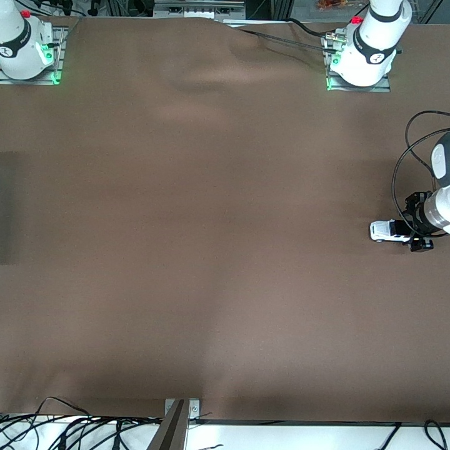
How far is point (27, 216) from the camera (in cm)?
111.2
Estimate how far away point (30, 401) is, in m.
0.959
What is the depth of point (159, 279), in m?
1.060
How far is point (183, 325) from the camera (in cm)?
102.1
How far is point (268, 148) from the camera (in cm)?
118.1
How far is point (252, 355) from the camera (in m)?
0.997
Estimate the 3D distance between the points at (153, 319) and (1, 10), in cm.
88.0
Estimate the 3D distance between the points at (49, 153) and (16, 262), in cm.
32.7
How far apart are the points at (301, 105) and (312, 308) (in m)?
0.603
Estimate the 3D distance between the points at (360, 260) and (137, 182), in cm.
63.7
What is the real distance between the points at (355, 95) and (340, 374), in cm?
80.3
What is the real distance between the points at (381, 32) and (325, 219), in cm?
51.0
